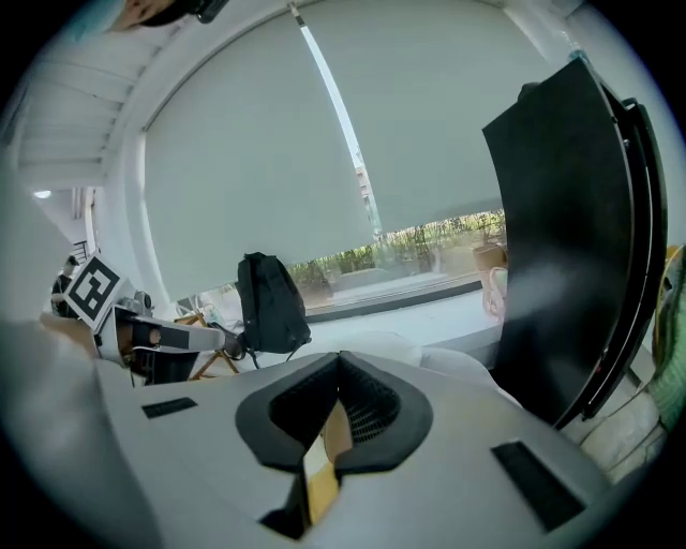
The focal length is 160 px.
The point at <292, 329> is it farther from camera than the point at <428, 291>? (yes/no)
no
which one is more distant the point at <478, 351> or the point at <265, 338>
point at <265, 338>
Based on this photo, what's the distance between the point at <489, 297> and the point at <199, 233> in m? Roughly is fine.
1.59
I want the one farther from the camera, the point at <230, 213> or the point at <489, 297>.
point at <230, 213>
